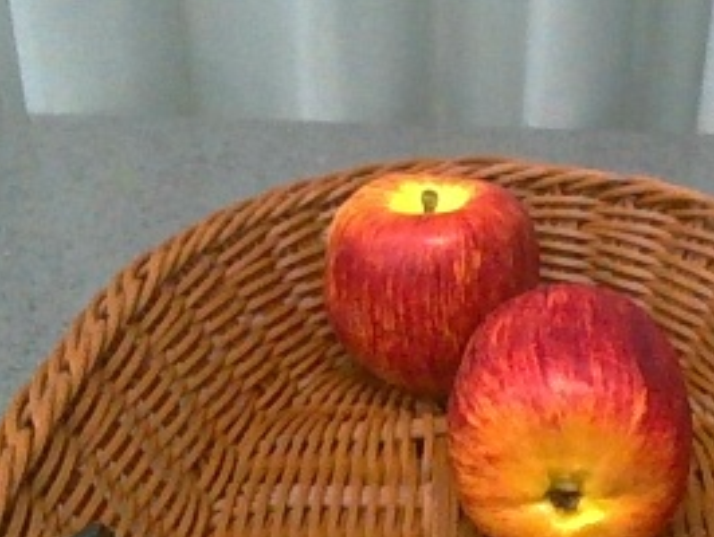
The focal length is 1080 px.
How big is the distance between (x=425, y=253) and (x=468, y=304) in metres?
0.020

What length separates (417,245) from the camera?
1.048 feet

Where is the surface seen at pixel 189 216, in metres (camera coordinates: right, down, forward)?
(-0.078, -0.024, 0.516)

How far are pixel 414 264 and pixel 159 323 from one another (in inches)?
3.06

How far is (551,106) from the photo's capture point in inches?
24.65

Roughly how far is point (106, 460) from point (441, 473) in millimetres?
100

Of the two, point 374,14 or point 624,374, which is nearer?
point 624,374

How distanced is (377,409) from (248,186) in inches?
8.75

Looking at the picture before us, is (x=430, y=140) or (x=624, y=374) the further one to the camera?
(x=430, y=140)

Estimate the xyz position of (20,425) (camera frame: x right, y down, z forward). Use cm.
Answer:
(-8.1, 3.8, 26.5)

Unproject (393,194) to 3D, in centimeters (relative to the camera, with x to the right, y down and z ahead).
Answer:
(1.2, -2.3, 34.5)

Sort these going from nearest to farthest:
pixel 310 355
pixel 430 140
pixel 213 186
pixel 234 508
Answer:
pixel 234 508
pixel 310 355
pixel 213 186
pixel 430 140

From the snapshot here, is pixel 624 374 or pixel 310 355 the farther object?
pixel 310 355

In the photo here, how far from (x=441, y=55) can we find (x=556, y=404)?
419mm

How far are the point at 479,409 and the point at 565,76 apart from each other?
15.35 inches

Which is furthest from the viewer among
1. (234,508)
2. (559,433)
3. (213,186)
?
(213,186)

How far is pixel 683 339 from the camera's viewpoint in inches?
14.14

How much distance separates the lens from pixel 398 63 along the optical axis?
2.087 feet

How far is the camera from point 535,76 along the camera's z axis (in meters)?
0.621

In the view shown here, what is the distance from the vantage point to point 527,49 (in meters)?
0.618

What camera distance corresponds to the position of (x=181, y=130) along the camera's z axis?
62.4 centimetres

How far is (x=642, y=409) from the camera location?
0.256 meters

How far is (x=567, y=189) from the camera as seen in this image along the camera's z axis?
15.07 inches
